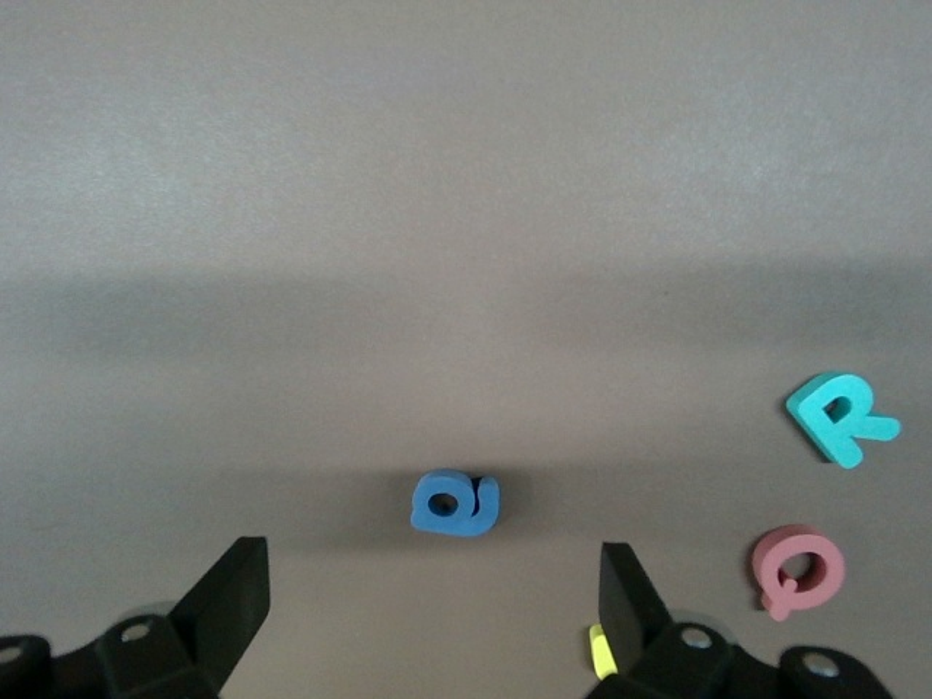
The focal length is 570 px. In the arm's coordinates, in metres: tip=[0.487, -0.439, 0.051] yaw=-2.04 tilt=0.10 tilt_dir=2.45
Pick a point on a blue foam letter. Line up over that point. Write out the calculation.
Blue foam letter: at (833, 404)
Going straight down, the gripper lands at: (446, 495)
Offset right in the image: about 0.146 m
Offset up in the image: about 0.033 m
Image right, in the arm's axes = (cos(yaw), sin(yaw)) = (cos(-2.04), sin(-2.04)) = (-0.452, -0.892)
Image up, in the arm's axes = (-sin(yaw), cos(yaw)) = (0.892, -0.452)
Move = offset right * image right + offset up * image up = 0.146 * (-0.452, -0.892) + 0.033 * (0.892, -0.452) = (-0.037, -0.145) m
Goal = tip + move = (0.487, -0.439) + (-0.037, -0.145) = (0.450, -0.584) m
Length of the move = sqrt((-0.037)^2 + (-0.145)^2) = 0.150 m
Lined up before the move (within 0.02 m)? 0.150 >= 0.02, so no
